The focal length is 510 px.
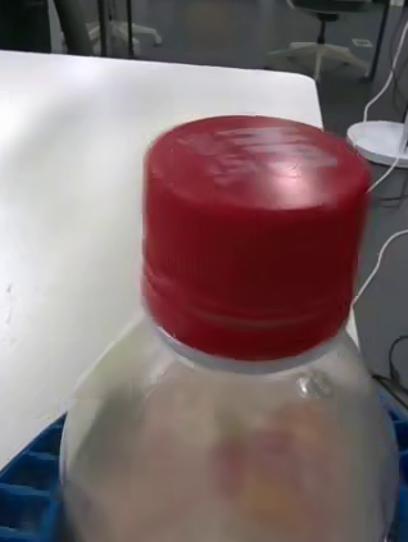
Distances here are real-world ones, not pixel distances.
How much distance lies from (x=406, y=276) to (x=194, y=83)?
43.96 inches

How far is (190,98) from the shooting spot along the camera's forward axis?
71.3 centimetres

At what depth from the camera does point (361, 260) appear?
1.67m

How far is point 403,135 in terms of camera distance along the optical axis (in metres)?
2.18

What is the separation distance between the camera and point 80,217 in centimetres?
45.3

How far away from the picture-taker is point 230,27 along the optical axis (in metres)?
4.28

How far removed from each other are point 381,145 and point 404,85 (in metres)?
1.17

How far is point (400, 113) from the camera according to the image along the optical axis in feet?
9.13

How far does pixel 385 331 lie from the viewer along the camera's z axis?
4.611 ft

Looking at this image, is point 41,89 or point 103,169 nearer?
point 103,169

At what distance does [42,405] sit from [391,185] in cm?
205.1

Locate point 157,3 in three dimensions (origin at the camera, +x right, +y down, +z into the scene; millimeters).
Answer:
(-471, -2710, 5029)

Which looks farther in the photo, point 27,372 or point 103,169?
point 103,169

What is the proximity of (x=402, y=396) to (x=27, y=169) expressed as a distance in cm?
105.4

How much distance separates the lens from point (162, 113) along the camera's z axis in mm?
663

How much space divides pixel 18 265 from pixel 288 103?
1.539 ft

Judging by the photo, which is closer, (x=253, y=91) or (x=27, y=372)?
(x=27, y=372)

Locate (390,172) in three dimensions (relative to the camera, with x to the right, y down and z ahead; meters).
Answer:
(0.830, -0.440, 2.182)

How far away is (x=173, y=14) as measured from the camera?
466.5 centimetres

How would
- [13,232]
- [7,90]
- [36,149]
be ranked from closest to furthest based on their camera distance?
[13,232], [36,149], [7,90]

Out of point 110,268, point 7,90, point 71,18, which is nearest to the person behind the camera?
point 110,268

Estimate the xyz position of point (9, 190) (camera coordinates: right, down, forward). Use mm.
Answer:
(-184, -77, 488)

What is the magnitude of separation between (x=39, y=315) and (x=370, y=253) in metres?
1.52
